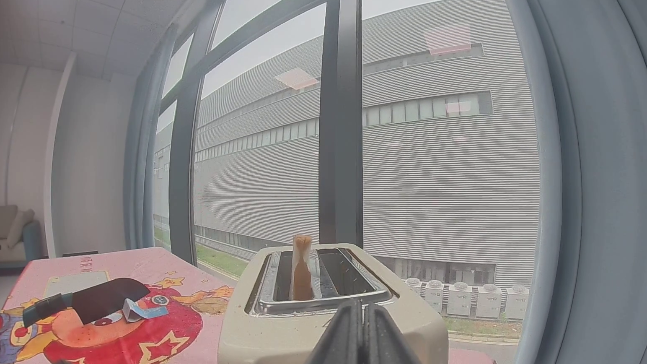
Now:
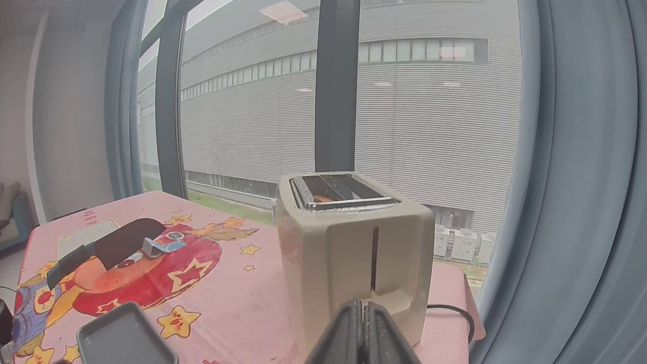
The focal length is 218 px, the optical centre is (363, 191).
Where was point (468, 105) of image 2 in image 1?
[480, 155]
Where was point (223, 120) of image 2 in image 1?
[232, 181]
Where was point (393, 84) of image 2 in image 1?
[403, 142]
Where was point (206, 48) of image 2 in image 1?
[219, 110]
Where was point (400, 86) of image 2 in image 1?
[406, 142]
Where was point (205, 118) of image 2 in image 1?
[215, 178]
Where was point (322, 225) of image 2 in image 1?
[251, 352]
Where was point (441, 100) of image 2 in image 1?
[451, 153]
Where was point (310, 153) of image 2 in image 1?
[316, 217]
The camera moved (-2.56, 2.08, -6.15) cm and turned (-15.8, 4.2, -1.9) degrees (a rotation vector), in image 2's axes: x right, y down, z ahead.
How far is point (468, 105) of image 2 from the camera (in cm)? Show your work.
Same point in image 1: (480, 155)
Lens distortion: too large to triangulate
Estimated depth ~ 58.4 cm
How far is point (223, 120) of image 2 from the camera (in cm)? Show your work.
Same point in image 1: (232, 181)
Lens distortion: too large to triangulate
Estimated depth ~ 104.6 cm
